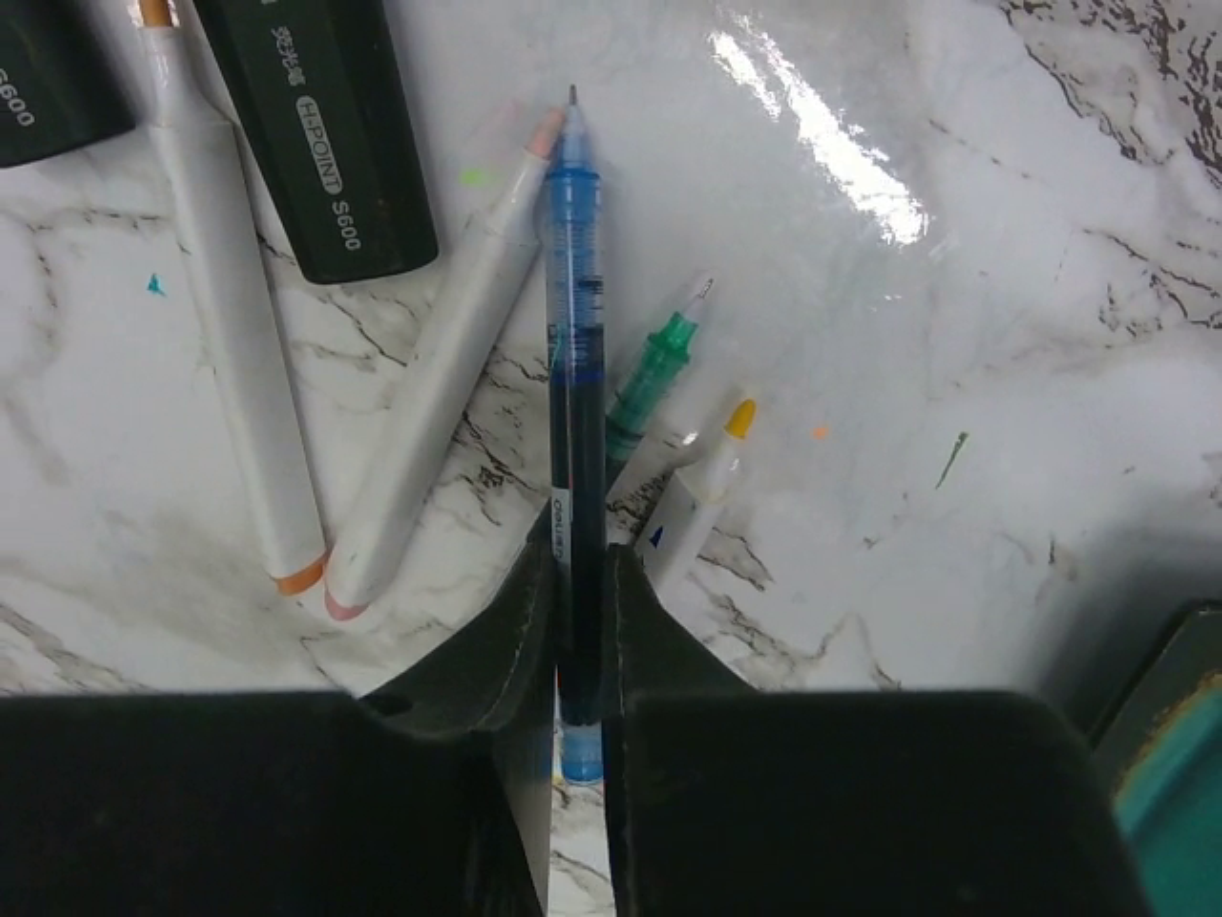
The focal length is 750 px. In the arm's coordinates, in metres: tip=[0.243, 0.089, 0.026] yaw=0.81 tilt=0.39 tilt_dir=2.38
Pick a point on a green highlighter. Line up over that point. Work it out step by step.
Green highlighter: at (663, 358)
Spot straight below the gripper: (585, 561)
Error right in the picture ≈ 0.016 m
Error up in the picture ≈ 0.040 m
Picture right, in the arm's axes = (cos(yaw), sin(yaw)) = (cos(0.81), sin(0.81)) = (0.689, 0.724)
Picture up, in the arm's axes = (-sin(yaw), cos(yaw)) = (-0.724, 0.689)
Move = error right · picture right + error up · picture up = 0.016 · (0.689, 0.724) + 0.040 · (-0.724, 0.689) = (-0.018, 0.039) m
Goal = tip + move = (0.243, 0.089) + (-0.018, 0.039) = (0.225, 0.128) m
Distance to move = √((-0.018)² + 0.039²) = 0.043 m
Lined up before moving (within 0.02 m)? 0.043 ≥ 0.02, so no
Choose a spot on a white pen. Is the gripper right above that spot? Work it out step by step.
White pen: at (499, 247)
Spot straight below the gripper: (585, 561)
Error right in the picture ≈ -0.013 m
Error up in the picture ≈ 0.060 m
Picture right, in the arm's axes = (cos(yaw), sin(yaw)) = (cos(0.81), sin(0.81)) = (0.689, 0.724)
Picture up, in the arm's axes = (-sin(yaw), cos(yaw)) = (-0.724, 0.689)
Move = error right · picture right + error up · picture up = -0.013 · (0.689, 0.724) + 0.060 · (-0.724, 0.689) = (-0.052, 0.032) m
Goal = tip + move = (0.243, 0.089) + (-0.052, 0.032) = (0.191, 0.121) m
Distance to move = √((-0.052)² + 0.032²) = 0.061 m
Lined up (within 0.02 m)? 0.061 ≥ 0.02, so no
